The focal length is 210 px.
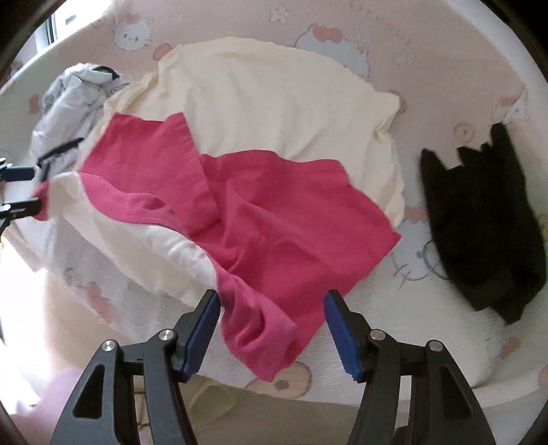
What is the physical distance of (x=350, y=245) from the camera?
186 mm

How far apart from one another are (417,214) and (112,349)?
32.3 cm

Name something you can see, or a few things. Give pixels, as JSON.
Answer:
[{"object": "black garment", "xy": [480, 223]}]

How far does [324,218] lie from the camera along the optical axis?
194 mm

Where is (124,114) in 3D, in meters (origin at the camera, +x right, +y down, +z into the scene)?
(-0.221, -0.178, 0.219)

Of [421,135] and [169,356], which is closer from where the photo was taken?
[169,356]

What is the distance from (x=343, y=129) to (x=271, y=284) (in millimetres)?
240

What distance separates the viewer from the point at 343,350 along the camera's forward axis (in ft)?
0.25

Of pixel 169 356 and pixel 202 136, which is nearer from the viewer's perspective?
pixel 169 356

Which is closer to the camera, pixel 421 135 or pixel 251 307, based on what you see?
pixel 251 307

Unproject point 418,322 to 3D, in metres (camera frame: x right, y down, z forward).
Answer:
(0.165, 0.101, 0.179)

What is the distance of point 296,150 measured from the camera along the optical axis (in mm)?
238

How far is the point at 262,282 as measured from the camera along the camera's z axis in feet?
0.54

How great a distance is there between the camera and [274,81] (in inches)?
11.25

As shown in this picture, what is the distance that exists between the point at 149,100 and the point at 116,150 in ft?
0.37

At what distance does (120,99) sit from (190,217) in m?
0.28

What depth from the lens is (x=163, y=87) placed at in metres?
0.26

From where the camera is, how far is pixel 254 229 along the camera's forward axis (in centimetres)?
17.6
